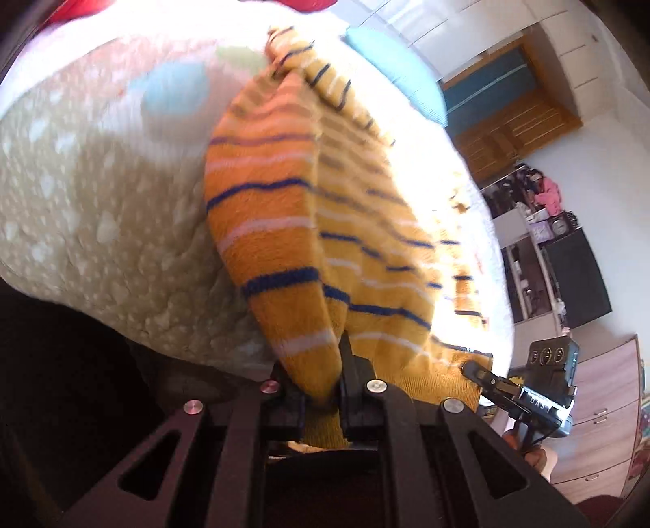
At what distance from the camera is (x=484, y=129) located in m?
2.335

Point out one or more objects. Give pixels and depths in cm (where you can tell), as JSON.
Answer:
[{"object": "clock", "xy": [556, 231]}, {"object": "small mustard-yellow knit sweater", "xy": [325, 227]}, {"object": "light blue pillow", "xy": [398, 69], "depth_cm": 51.2}, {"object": "quilt", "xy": [101, 227]}]

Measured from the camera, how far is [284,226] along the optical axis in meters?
0.093

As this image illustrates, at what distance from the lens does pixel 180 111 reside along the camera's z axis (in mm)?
117

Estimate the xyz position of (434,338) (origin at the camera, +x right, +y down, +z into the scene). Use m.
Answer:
(0.098, 0.059, 0.197)

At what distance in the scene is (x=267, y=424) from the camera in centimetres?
6.6

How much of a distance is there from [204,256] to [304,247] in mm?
58

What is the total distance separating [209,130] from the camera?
0.128 metres

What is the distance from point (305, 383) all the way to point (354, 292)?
7.3cm

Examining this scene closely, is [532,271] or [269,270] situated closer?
[269,270]

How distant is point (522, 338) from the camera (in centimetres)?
114.6

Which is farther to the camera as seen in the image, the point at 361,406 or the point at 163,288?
the point at 163,288

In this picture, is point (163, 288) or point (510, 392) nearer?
point (163, 288)

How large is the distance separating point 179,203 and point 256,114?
0.082 m

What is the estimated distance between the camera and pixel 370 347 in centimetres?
14.4

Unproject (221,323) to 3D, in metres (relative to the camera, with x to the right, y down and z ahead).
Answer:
(-0.051, 0.026, 0.117)

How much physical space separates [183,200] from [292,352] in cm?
9.4

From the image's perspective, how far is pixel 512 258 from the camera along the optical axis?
1441 millimetres
